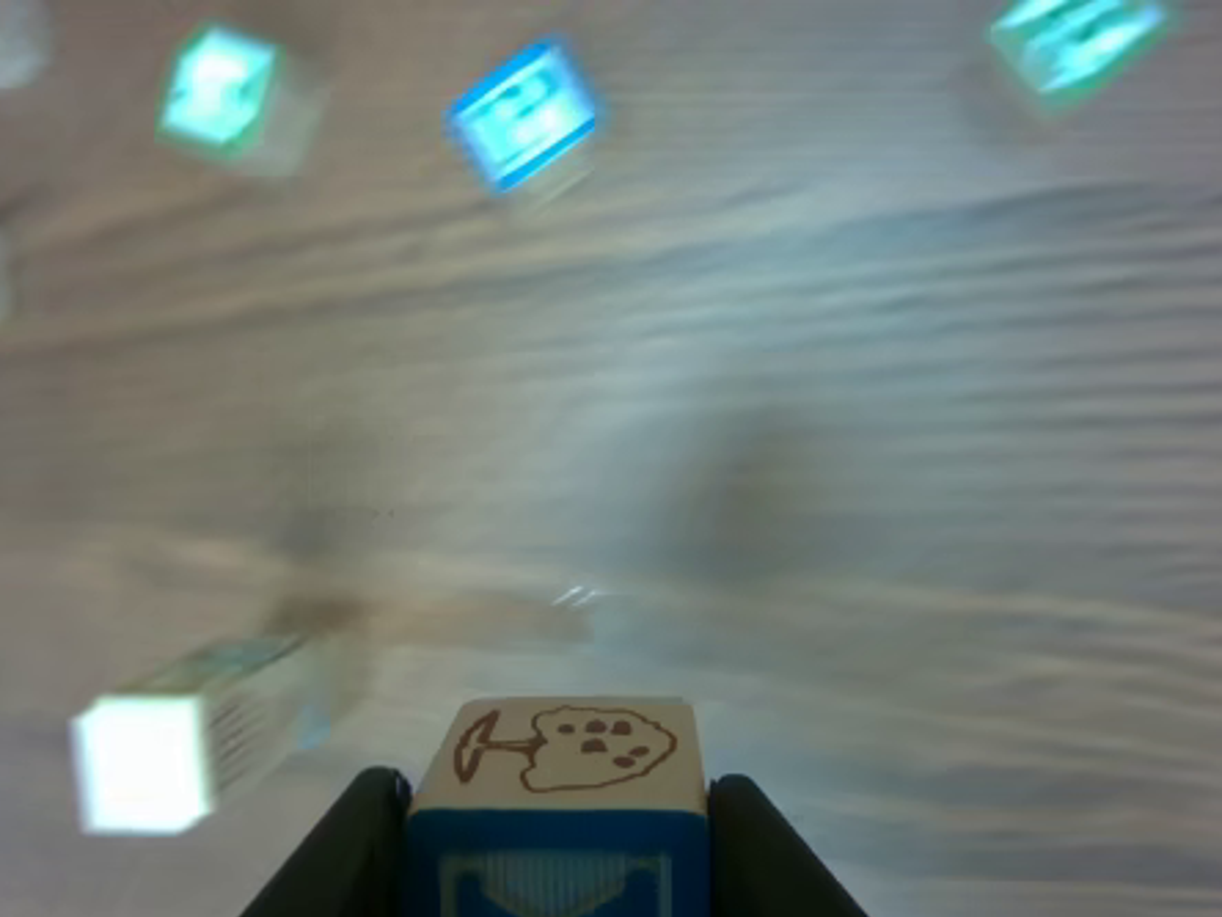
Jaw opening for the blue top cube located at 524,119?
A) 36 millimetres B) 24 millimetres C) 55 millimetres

A) 36 millimetres

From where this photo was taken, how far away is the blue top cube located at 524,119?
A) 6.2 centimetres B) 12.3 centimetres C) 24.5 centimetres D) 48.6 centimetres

C) 24.5 centimetres

